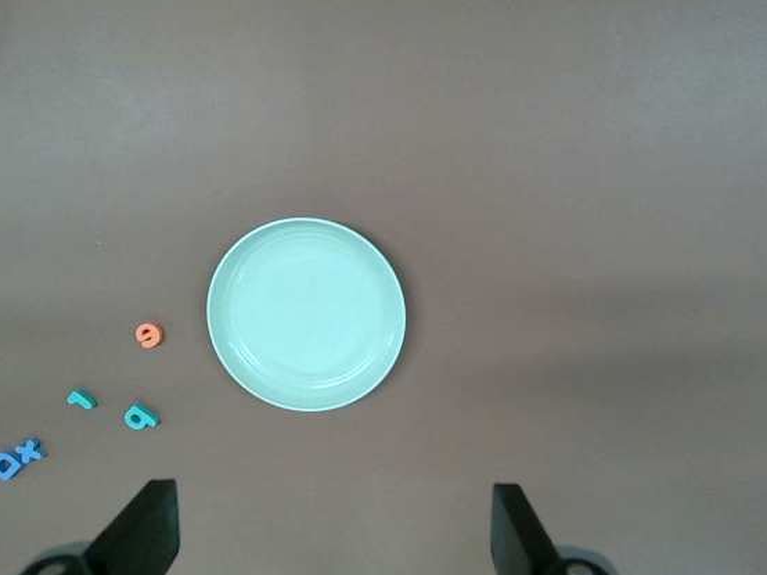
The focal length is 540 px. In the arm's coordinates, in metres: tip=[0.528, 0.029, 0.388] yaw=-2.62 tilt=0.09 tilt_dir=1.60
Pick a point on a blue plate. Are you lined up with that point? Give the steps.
Blue plate: pixel (306, 308)
Spot straight below the gripper: (378, 284)
Gap right in the picture ≈ -0.074 m
Gap up in the picture ≈ -0.026 m
Picture right, in the arm's axes = (cos(yaw), sin(yaw)) = (cos(-2.62), sin(-2.62)) = (-0.867, -0.498)
Picture up, in the arm's axes = (-sin(yaw), cos(yaw)) = (0.498, -0.867)
Move = gap right · picture right + gap up · picture up = -0.074 · (-0.867, -0.498) + (-0.026) · (0.498, -0.867) = (0.051, 0.059) m
Goal = tip + move = (0.528, 0.029) + (0.051, 0.059) = (0.579, 0.088) m
Length of the move = √(0.051² + 0.059²) = 0.078 m
Lined up (within 0.02 m)? 0.078 ≥ 0.02, so no
